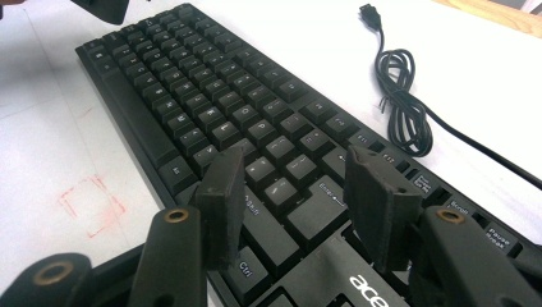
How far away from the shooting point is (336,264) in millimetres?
129

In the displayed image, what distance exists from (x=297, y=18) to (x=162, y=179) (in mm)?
240

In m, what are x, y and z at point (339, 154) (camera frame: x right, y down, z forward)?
(0.040, 0.001, 0.162)

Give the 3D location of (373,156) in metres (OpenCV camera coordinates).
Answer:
(0.034, 0.001, 0.092)

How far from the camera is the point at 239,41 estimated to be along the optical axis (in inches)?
9.68

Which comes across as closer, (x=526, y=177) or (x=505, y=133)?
(x=526, y=177)

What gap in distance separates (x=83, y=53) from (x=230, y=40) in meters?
0.142

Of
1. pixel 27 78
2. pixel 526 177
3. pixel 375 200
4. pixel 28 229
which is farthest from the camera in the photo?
pixel 27 78

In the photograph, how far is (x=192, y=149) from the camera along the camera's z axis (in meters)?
0.174

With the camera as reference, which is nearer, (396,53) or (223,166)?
(223,166)

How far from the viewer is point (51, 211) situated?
0.568ft

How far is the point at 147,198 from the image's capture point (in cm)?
17.5

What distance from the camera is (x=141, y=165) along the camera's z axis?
17.6cm

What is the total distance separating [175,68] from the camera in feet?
0.748

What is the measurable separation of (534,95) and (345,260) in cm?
21.9

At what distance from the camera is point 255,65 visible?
0.220m

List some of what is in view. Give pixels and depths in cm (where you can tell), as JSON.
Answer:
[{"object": "keyboard", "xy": [211, 96], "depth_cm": 20.3}, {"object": "coiled cable", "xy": [402, 105]}]

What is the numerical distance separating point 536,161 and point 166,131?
24.6 cm
